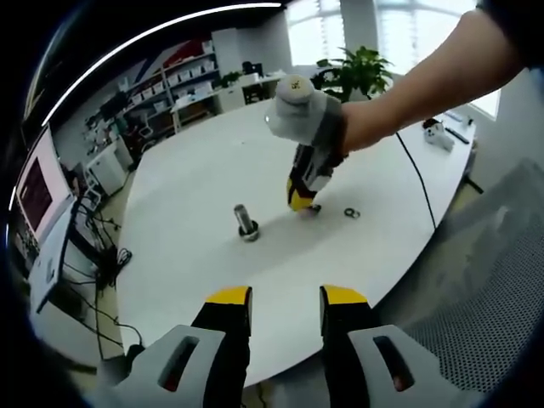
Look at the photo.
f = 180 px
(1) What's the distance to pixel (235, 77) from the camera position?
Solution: 239 cm
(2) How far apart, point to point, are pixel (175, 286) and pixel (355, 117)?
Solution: 38 cm
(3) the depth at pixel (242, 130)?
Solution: 69 cm
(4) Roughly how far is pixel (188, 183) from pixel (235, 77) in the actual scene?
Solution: 291 cm
